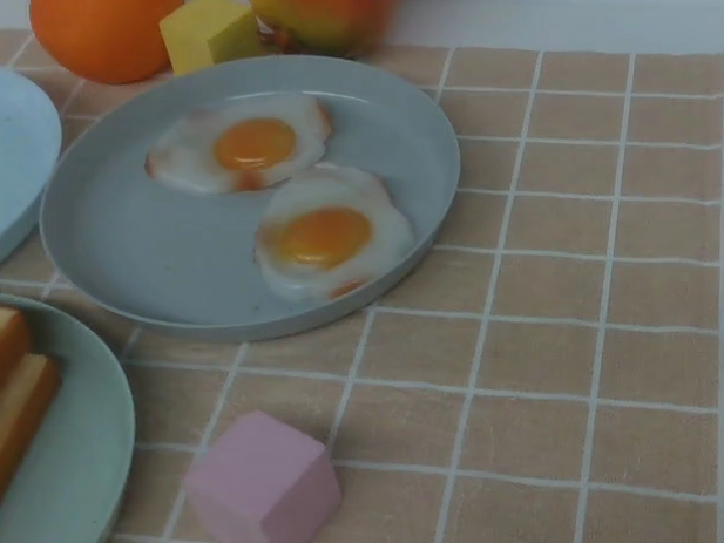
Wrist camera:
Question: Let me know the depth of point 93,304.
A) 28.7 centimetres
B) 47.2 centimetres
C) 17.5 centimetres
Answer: B) 47.2 centimetres

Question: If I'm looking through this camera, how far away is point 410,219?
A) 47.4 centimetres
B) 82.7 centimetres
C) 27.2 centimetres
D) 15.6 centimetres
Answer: A) 47.4 centimetres

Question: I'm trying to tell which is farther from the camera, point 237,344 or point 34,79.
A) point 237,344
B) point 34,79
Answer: B) point 34,79

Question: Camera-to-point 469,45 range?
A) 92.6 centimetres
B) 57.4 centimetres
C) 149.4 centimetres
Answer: B) 57.4 centimetres

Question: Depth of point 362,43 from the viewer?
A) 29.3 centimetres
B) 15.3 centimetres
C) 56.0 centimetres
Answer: C) 56.0 centimetres

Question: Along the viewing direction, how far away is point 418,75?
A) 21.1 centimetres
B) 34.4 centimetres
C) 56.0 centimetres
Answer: C) 56.0 centimetres

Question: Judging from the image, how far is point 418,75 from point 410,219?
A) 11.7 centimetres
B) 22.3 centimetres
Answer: A) 11.7 centimetres

